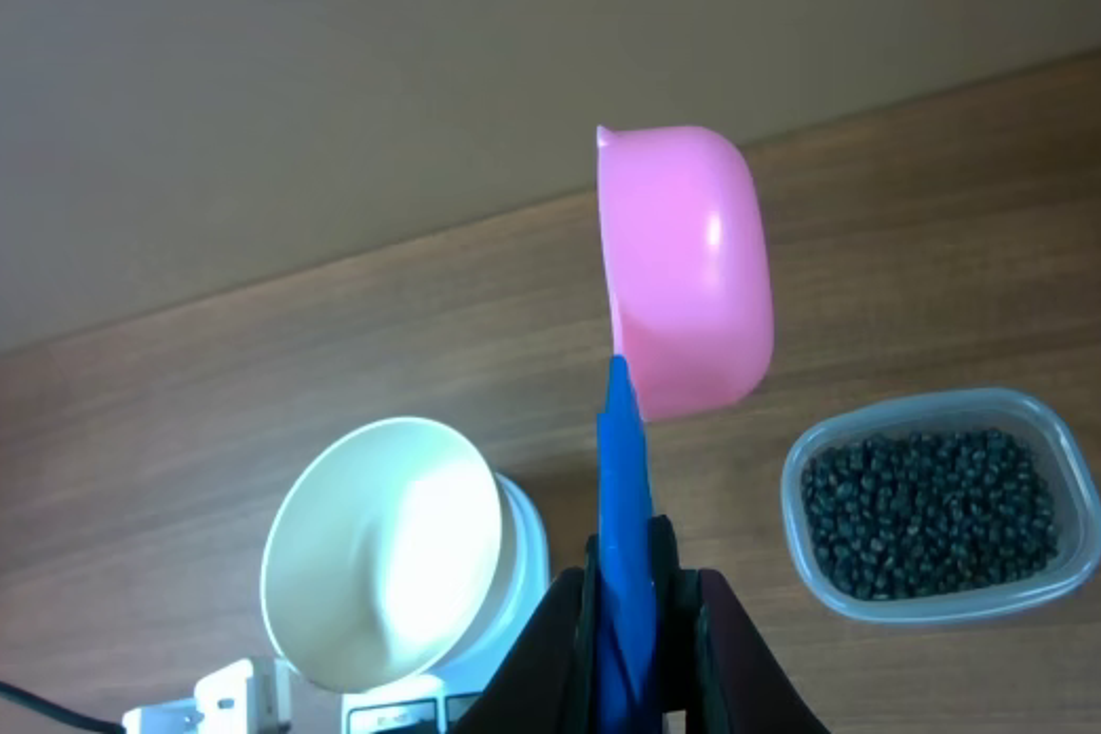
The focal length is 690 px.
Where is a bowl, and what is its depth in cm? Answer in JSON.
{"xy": [977, 408], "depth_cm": 39.5}
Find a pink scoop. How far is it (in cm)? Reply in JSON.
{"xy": [682, 230], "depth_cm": 13.7}
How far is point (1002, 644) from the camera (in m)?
0.397
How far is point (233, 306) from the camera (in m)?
0.701
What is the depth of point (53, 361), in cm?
74.1
